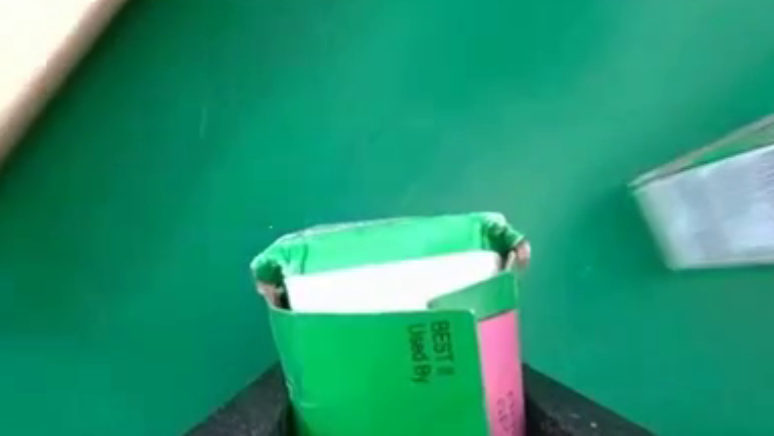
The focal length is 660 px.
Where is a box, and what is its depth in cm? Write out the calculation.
Pixel: (388, 291)
Edge pixels: (297, 432), (522, 421)
Span in pixels = √((522 - 297)² + (432 - 421)²) = 225 px
Actual span ≈ 2.9 cm
Depth = focal length · actual span / span in pixels = 660 · 2.9 / 225 = 8.5 cm
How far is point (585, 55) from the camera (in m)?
0.27
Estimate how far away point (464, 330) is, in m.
0.08
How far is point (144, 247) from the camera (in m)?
0.25
